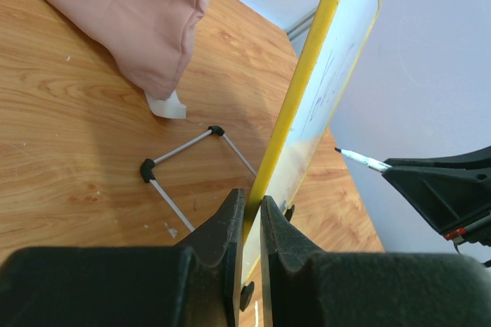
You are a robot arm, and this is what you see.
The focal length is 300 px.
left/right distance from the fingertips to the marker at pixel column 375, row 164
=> 12.0 centimetres right.
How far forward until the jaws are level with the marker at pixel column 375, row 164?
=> Roughly 11.0 centimetres.
